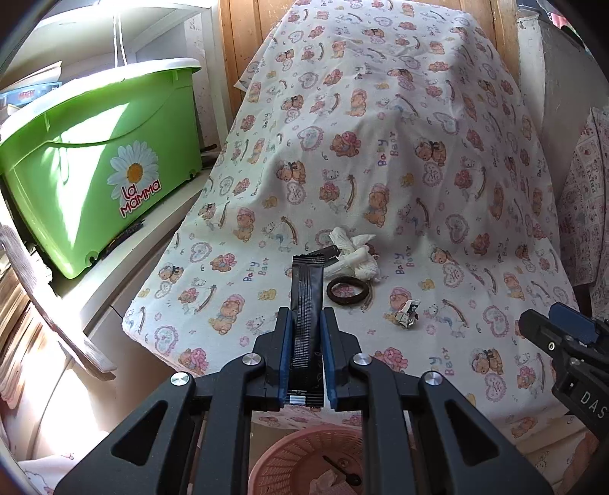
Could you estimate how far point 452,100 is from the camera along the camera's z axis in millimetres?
202

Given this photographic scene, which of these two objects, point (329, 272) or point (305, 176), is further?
point (305, 176)

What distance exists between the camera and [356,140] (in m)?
0.233

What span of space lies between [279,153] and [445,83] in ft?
0.817

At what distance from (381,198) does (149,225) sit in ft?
1.187

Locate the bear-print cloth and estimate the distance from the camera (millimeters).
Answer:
(381,160), 235 millimeters

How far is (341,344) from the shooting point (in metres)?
0.089

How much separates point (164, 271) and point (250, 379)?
0.826 ft

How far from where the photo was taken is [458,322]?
0.184 m

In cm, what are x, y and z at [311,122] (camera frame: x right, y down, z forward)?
(1.1, -16.3, 25.7)

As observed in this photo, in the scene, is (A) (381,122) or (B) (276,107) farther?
(B) (276,107)

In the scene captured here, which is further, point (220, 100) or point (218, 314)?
point (220, 100)

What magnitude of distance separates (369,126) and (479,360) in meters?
0.261

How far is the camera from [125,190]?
29.5 cm

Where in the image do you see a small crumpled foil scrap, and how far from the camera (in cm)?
(407, 314), 18.7 cm

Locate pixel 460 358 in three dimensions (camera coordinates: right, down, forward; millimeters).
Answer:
(137, 91, 155)

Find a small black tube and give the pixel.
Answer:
(327, 251)

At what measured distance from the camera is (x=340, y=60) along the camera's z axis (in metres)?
0.248

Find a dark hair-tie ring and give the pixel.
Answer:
(347,289)

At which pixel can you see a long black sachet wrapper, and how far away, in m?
(307, 293), 0.135 m

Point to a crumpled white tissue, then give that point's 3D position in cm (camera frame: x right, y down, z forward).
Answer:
(356, 255), at (5.5, 0.2, 23.7)

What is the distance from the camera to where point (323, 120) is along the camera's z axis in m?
0.250

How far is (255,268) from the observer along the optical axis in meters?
0.266
